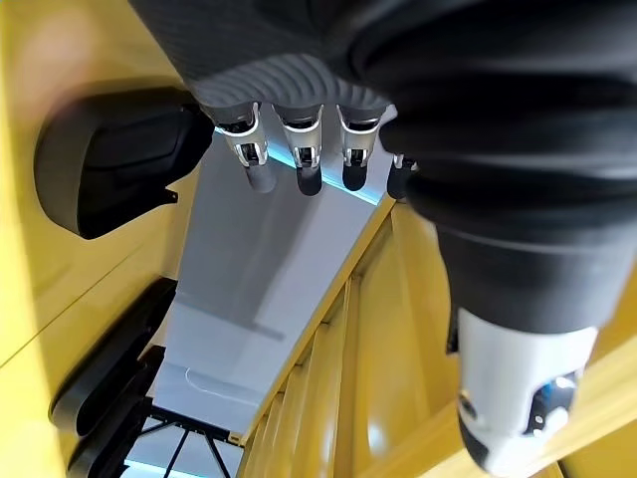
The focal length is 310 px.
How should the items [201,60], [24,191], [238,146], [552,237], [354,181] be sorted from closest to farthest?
[552,237], [201,60], [238,146], [354,181], [24,191]

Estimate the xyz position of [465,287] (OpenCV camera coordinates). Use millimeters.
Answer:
(28, 6, 62)

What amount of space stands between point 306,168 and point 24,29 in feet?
0.62

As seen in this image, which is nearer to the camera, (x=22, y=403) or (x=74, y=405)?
(x=22, y=403)

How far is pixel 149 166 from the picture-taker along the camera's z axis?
0.35 metres

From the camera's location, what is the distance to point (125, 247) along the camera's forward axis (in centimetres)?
40.1

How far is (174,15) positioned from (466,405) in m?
0.11

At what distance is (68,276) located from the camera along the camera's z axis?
31.6 centimetres

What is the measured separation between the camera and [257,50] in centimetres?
7.0

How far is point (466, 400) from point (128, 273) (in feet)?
1.56

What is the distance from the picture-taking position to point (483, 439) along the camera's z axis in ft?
0.23

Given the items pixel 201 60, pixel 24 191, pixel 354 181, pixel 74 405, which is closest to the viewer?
pixel 201 60

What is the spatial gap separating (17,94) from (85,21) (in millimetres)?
75

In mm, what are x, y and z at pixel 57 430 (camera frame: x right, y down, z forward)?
(-358, 233, 413)

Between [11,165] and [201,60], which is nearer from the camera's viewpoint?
[201,60]

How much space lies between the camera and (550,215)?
4.7cm

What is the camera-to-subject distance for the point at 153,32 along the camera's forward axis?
0.07 meters

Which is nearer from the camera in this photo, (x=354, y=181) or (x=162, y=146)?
(x=354, y=181)

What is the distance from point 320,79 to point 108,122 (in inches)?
9.21

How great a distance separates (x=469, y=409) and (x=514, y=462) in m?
0.01

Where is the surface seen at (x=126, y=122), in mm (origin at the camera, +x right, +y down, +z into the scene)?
(-162, -110, 256)

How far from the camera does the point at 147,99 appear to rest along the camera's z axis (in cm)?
28.5

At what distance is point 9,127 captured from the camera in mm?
197
